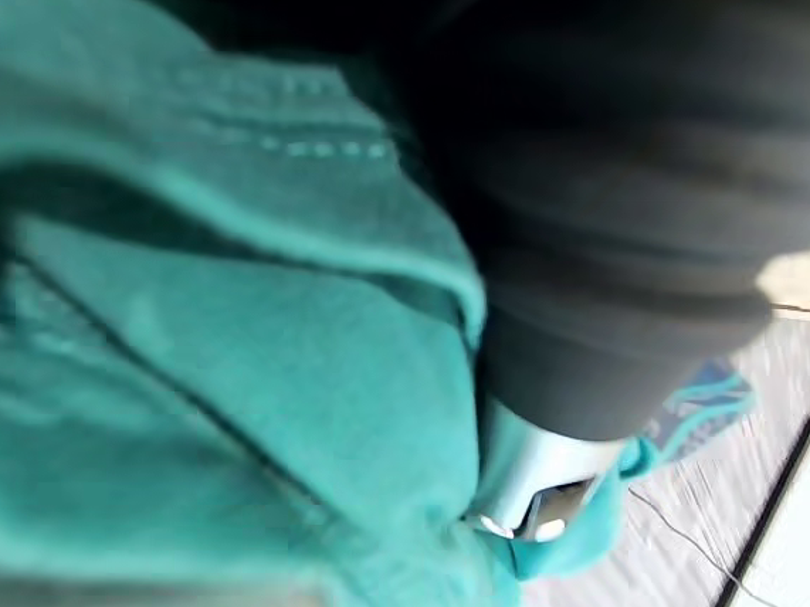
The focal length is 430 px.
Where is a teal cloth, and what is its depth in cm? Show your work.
Position in the image: (251, 424)
Endpoints: (222, 581), (318, 64)
Apparent size = sqrt((318 - 222)^2 + (581 - 64)^2) = 526 px
Physical size ≈ 9.6 cm
Distance = focal length * physical size / apparent size = 430 * 9.6 / 526 = 7.8 cm
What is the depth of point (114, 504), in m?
0.067
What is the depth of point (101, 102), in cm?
8.8
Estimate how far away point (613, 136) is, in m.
0.074
